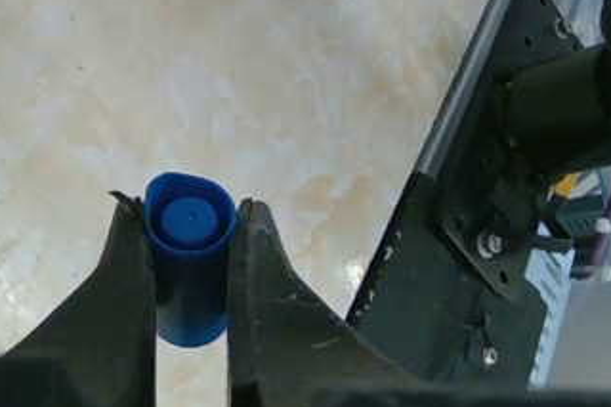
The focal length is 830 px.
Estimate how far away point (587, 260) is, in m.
0.476
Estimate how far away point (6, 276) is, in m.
0.261
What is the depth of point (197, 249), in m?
0.132
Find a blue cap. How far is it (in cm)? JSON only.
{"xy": [191, 216], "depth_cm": 13.6}
